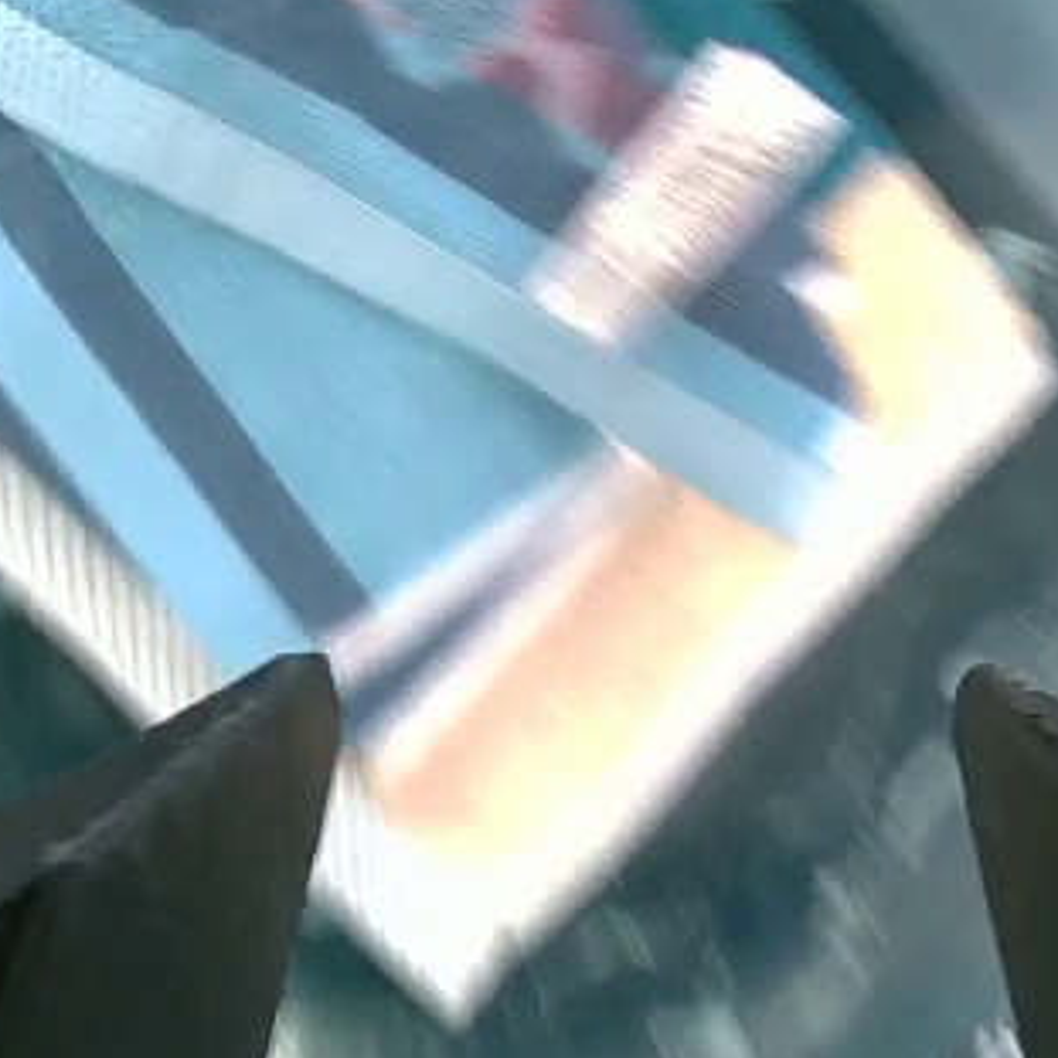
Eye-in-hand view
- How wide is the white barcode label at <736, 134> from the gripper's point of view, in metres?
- 0.027 metres.
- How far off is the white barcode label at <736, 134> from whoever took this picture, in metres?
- 0.211 metres.
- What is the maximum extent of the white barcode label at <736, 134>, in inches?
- 2.1 inches.
